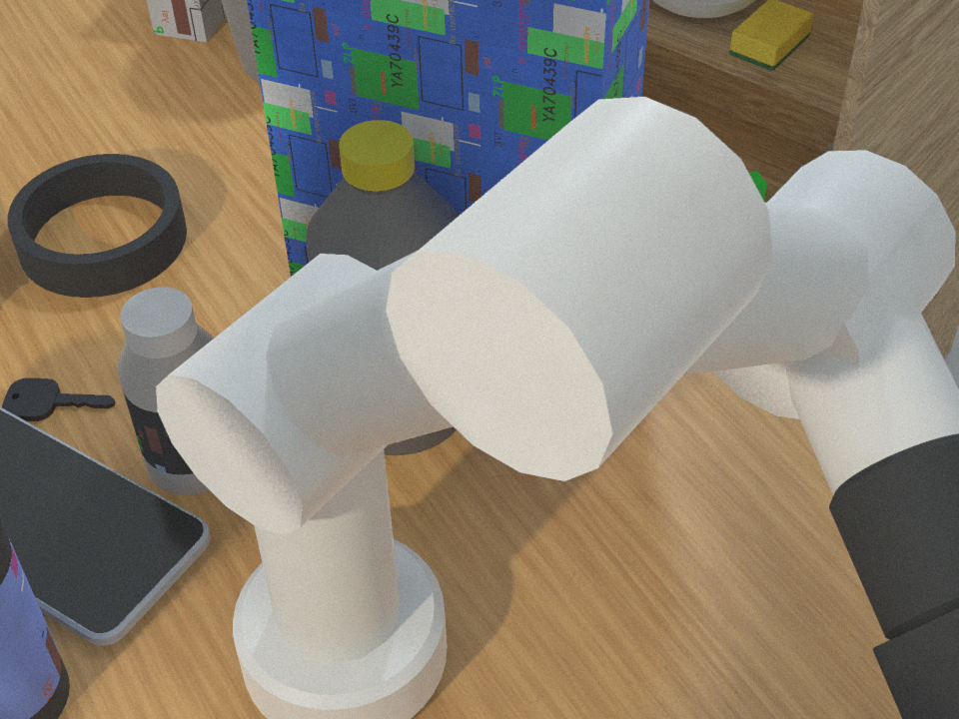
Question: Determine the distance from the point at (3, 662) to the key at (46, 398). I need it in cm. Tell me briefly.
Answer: approx 19.0cm

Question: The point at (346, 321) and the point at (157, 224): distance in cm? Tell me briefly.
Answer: Roughly 38.0cm in a straight line.

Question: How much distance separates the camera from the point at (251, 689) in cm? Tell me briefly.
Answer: Estimated at 55.6cm.

